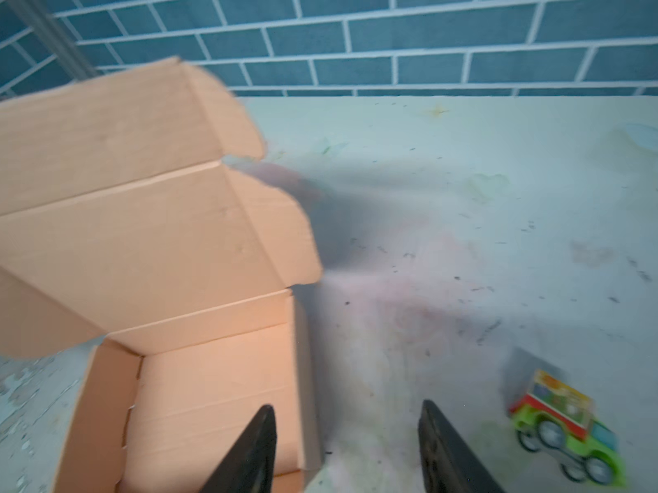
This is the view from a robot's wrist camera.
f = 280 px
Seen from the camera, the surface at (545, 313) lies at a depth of 199 mm.
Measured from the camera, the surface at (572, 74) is 320 mm away.
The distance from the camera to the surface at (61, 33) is 567 mm.
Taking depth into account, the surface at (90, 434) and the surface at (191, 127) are 203 mm apart.
